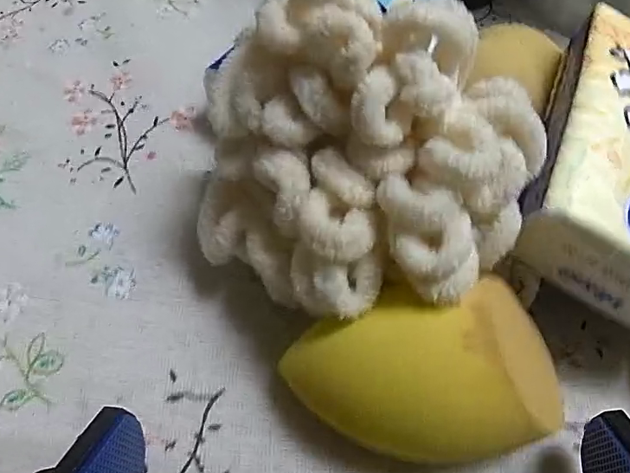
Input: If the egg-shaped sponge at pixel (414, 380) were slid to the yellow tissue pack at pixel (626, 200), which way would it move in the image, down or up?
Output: Up
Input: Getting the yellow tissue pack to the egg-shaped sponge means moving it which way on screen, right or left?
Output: Left
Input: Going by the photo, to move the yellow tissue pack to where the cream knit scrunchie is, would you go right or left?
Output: Left
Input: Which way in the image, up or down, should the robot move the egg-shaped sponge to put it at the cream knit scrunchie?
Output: Up
